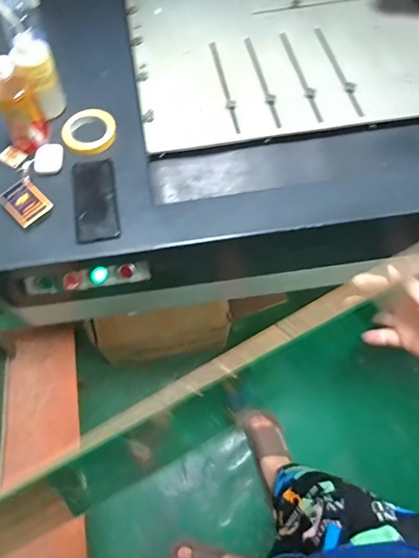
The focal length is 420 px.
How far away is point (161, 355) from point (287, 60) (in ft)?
3.115

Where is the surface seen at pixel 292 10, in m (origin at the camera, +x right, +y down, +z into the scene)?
(0.191, -0.625, 0.937)

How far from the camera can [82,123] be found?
0.771 m

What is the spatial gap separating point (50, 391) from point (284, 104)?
776 millimetres

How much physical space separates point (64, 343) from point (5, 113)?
51.7 centimetres

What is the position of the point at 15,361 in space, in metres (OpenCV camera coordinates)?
(-0.430, 0.180, 0.901)

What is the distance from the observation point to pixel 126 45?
88.9cm

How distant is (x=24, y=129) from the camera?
69.2cm

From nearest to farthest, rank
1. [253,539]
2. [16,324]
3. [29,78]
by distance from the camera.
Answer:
[29,78] < [16,324] < [253,539]

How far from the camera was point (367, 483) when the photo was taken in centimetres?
145.8

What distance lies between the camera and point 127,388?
1.402 m

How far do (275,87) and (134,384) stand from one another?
1012 mm

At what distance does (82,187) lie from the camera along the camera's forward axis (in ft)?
2.340

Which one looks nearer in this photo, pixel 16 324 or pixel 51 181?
pixel 51 181

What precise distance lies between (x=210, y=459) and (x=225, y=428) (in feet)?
0.349

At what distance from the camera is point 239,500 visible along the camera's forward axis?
1.318m

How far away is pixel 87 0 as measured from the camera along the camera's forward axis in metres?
0.989

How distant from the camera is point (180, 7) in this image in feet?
2.979

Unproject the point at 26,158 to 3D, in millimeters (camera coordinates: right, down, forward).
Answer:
(-351, -232, 741)

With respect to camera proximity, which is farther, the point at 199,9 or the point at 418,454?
the point at 418,454

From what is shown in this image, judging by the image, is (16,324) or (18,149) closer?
(18,149)

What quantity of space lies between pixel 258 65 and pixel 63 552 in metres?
1.114

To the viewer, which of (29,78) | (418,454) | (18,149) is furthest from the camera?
(418,454)
